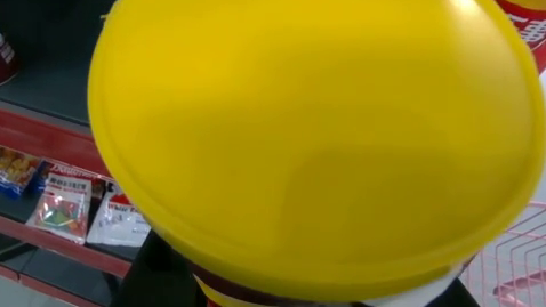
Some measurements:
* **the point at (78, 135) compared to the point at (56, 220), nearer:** the point at (78, 135)
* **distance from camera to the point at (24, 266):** 101.8 cm
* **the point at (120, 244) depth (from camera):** 66.1 cm
